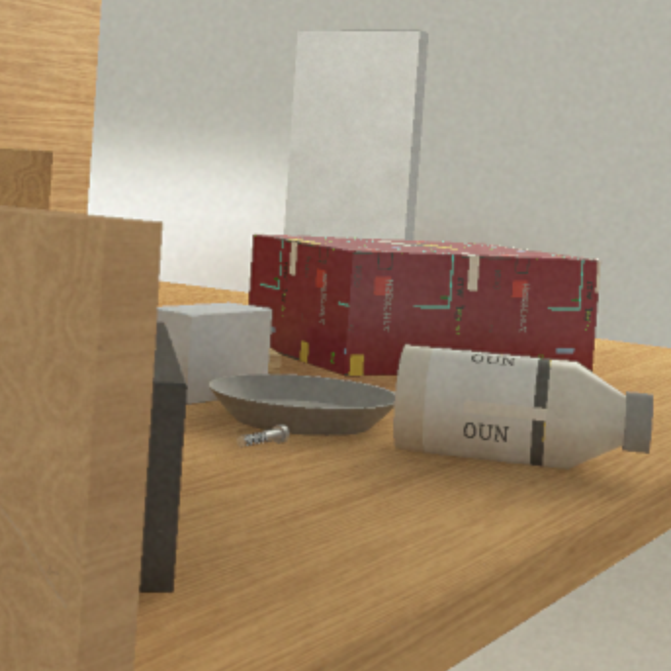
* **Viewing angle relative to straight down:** 83°
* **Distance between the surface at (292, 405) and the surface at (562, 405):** 5.6 in
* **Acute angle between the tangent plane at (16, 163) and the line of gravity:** 0°
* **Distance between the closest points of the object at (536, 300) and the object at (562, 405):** 8.3 in
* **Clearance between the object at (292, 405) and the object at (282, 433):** 0.5 in
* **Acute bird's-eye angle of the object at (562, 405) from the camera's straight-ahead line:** 80°
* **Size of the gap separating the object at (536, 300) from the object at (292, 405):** 5.0 in
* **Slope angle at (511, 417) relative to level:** 90°
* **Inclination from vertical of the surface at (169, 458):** 0°
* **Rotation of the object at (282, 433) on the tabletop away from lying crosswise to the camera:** 55°
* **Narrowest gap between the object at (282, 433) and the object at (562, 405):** 2.1 in
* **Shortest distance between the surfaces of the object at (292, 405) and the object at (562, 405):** 0.4 in
